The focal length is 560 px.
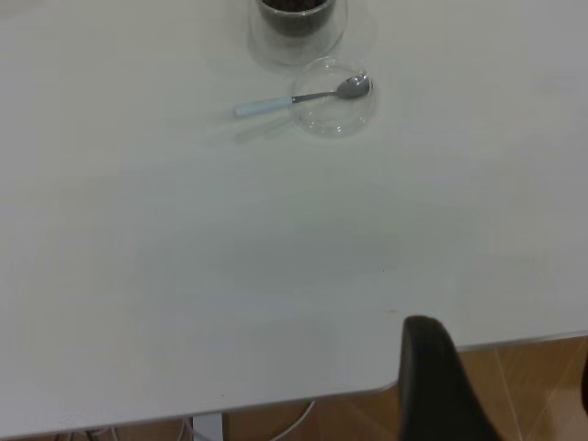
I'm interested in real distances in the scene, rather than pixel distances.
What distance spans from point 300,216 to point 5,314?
0.886ft

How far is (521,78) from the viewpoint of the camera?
571 millimetres

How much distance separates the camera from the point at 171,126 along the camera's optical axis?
1.846ft

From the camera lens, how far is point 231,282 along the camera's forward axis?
1.620 ft

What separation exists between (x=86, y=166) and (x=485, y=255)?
0.381 meters

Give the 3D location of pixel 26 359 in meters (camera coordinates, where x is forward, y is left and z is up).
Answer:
(0.473, 0.228, -0.110)

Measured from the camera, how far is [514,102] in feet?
1.835

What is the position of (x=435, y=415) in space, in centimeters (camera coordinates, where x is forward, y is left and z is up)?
(8.7, -2.1, -2.9)

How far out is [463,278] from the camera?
488 mm

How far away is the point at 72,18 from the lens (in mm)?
624

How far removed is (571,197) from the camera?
0.516m

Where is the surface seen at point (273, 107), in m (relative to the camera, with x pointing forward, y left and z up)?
(0.565, 0.027, 0.120)

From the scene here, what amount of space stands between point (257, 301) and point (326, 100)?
8.54 inches

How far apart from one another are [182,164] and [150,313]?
148 mm

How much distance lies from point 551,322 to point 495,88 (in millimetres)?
239

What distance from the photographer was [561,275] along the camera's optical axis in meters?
0.487

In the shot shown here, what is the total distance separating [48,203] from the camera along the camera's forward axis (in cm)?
53.2

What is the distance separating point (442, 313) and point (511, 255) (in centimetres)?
8.3
